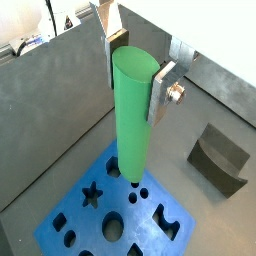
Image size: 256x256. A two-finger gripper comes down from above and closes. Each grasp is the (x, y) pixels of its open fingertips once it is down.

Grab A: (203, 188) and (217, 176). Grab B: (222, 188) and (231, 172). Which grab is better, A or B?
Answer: B

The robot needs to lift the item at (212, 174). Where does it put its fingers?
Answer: [[216, 189], [221, 164]]

